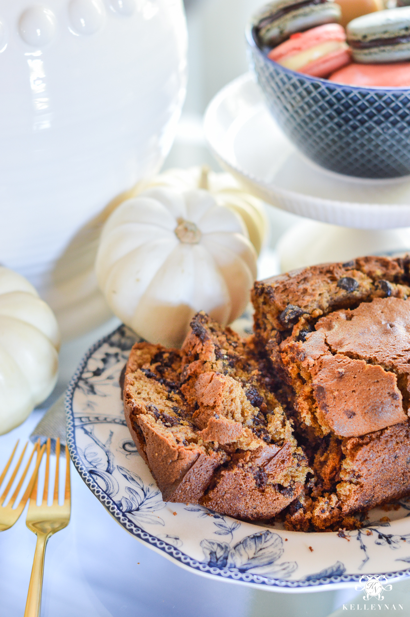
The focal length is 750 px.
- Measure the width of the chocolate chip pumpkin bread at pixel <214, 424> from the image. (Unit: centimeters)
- 10.2 cm.
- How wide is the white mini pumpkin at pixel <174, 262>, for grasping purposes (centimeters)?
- 9.1 cm.
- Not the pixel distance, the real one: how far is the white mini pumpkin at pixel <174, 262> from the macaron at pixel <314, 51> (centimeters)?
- 14.9 cm.
